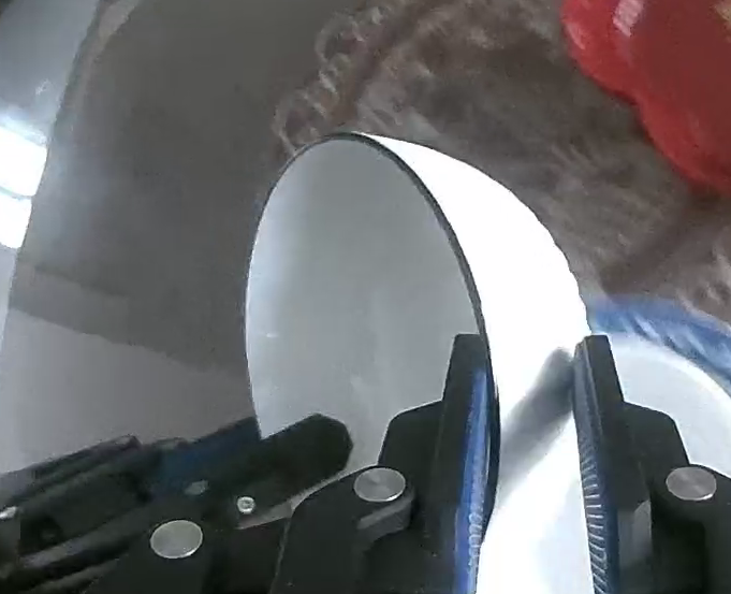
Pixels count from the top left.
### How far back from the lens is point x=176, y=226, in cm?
approximately 50.2 cm

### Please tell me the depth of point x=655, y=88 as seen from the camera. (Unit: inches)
approximately 9.8 in

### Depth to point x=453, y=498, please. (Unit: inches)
approximately 3.3 in

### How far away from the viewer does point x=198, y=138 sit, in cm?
approximately 51.6 cm

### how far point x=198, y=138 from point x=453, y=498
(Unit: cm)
approximately 48.0 cm

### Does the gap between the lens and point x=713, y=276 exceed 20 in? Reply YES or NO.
NO

